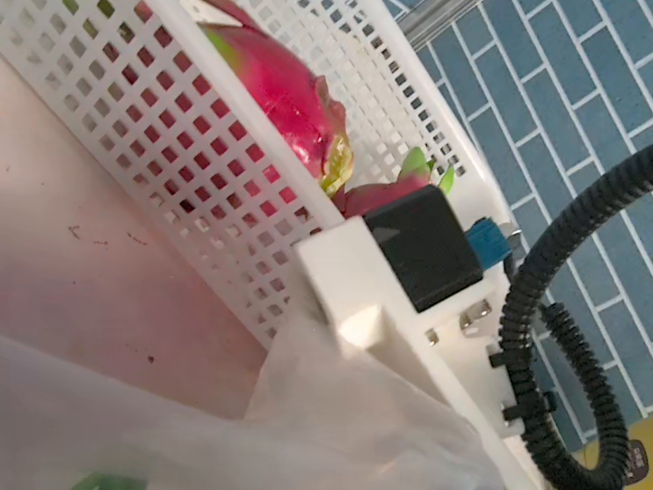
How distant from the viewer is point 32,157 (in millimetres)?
295

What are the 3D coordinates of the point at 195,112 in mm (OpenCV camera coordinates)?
(-51, -51, 258)

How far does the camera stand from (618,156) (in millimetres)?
632

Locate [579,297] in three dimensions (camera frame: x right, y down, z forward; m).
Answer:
(0.304, 0.061, 0.661)

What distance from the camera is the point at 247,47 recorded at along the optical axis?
282 mm

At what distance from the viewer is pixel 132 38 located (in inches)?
10.10

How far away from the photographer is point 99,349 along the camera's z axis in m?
0.27

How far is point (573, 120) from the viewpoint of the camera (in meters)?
0.66

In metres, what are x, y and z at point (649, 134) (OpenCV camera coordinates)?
(0.367, -0.117, 0.612)

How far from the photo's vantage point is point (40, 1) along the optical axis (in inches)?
10.57

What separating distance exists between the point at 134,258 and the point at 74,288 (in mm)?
36

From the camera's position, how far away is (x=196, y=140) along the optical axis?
0.27 metres

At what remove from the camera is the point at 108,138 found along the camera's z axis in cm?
29.6

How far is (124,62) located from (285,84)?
0.218 ft

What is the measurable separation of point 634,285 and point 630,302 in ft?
0.06

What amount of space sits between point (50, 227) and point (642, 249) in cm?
58.1
